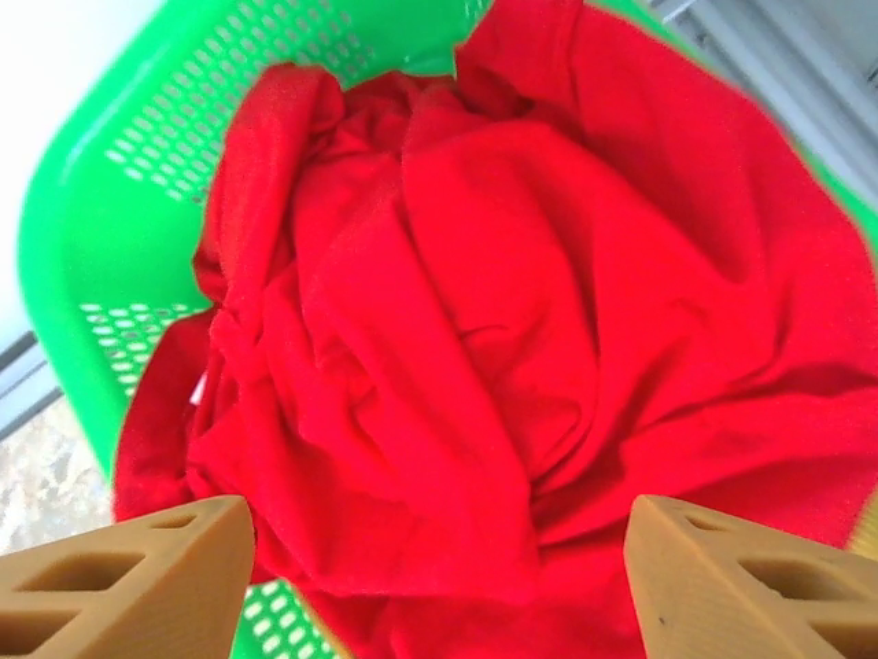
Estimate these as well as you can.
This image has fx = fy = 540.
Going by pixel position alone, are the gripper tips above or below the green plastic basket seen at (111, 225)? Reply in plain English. In the 2D image, the gripper tips are below the green plastic basket seen at (111, 225).
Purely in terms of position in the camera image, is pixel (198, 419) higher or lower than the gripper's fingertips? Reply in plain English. In the camera image, pixel (198, 419) appears higher than the gripper's fingertips.
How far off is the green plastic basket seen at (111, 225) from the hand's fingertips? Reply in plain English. Distance from the fingertips to the green plastic basket: 257 mm.
